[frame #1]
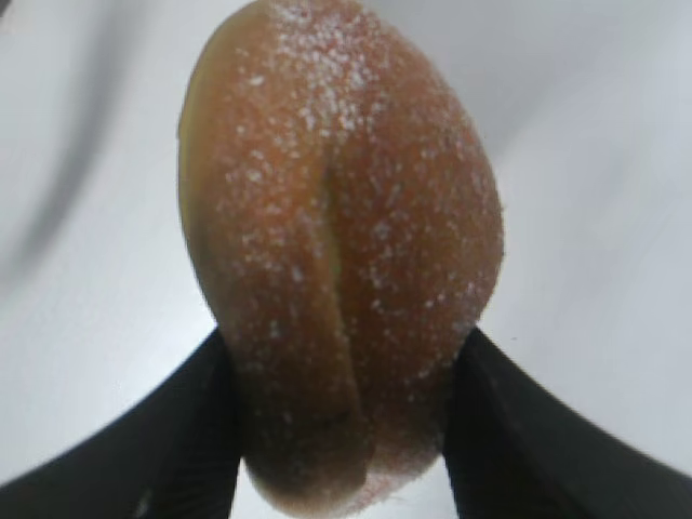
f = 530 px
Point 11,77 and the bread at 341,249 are 0.173 metres apart.
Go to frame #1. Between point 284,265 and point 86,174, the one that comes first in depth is point 284,265.
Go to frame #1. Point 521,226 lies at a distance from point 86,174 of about 0.173 metres.
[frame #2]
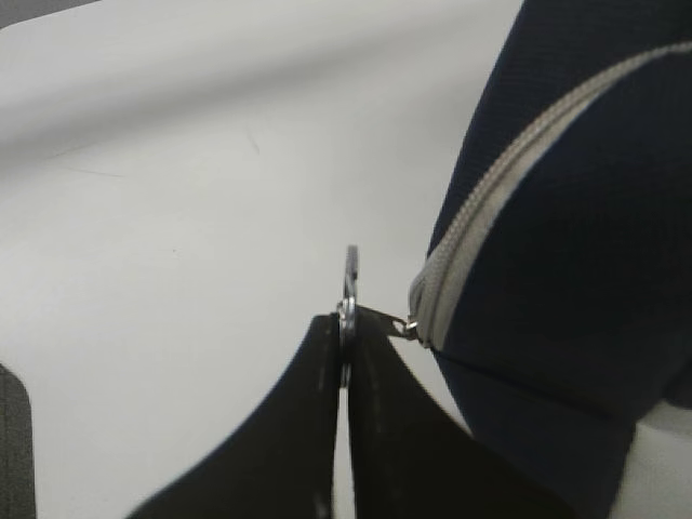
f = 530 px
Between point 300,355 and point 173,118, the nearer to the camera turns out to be point 300,355.
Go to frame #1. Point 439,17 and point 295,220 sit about 0.142 metres from each other.
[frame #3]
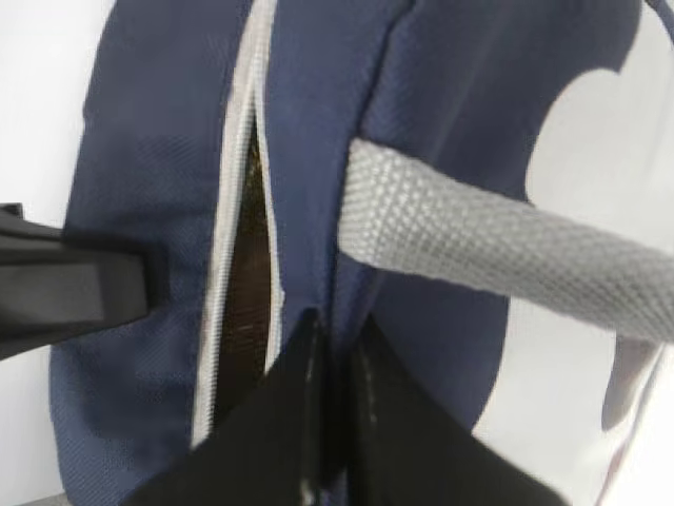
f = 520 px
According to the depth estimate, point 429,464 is 0.063 metres from the camera.
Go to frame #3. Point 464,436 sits 0.070 metres from the camera.
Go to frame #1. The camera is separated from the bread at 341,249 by 0.090 metres.
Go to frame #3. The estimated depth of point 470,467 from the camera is 0.062 metres.
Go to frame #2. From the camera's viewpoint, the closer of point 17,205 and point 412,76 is point 17,205.
